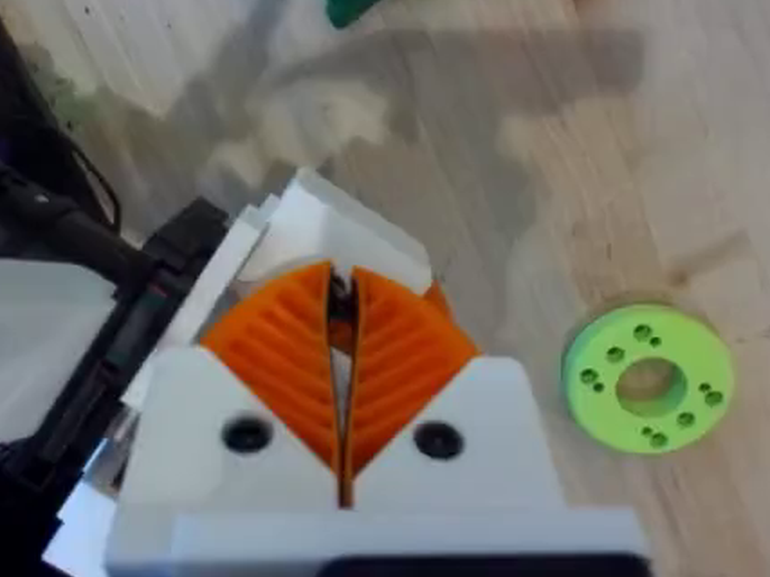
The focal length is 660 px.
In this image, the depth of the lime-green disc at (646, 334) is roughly 0.370 m.
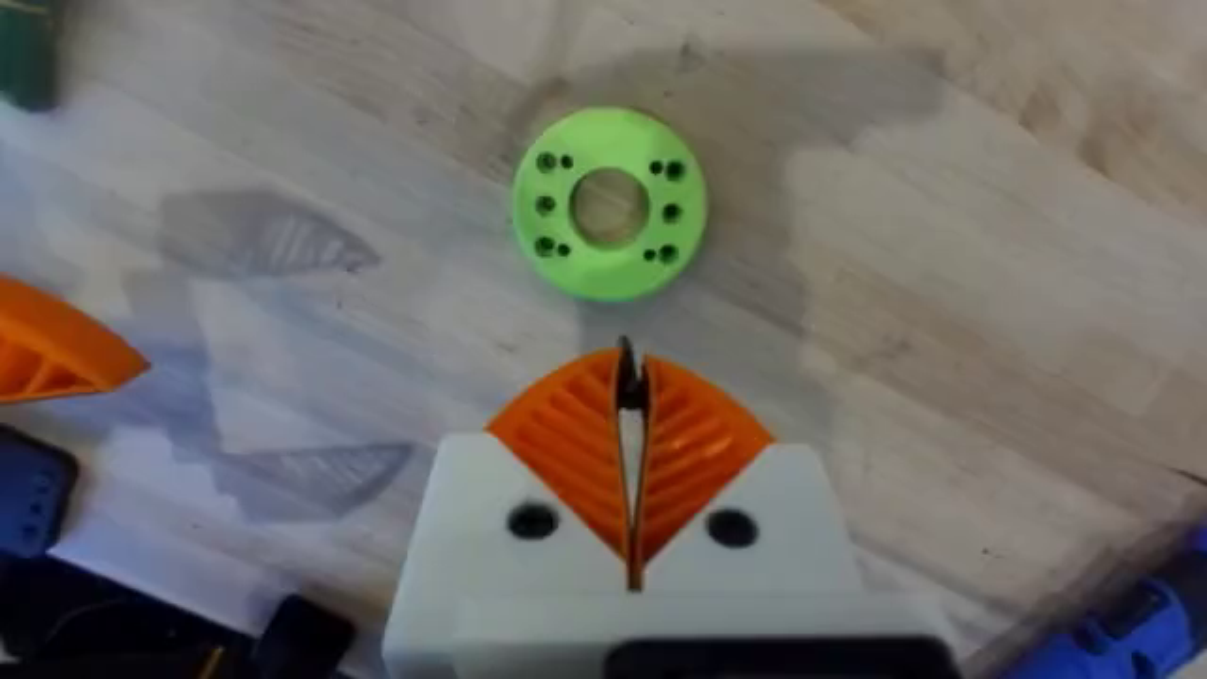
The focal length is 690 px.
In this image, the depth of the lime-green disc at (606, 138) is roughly 0.308 m.
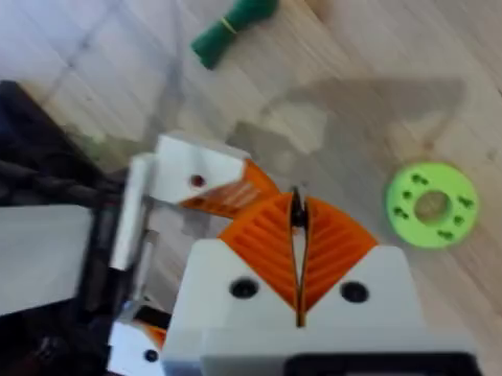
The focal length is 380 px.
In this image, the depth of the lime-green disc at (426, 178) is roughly 0.386 m.
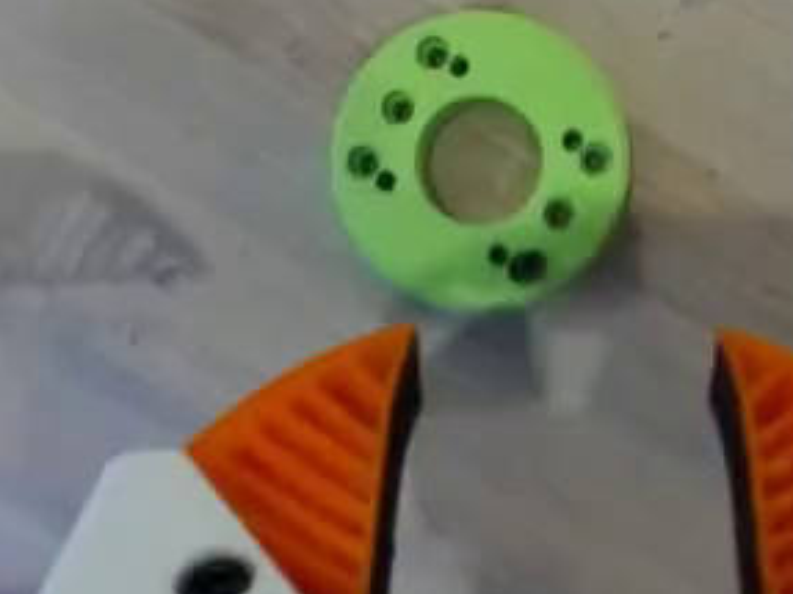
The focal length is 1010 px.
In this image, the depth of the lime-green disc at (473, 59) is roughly 0.298 m.
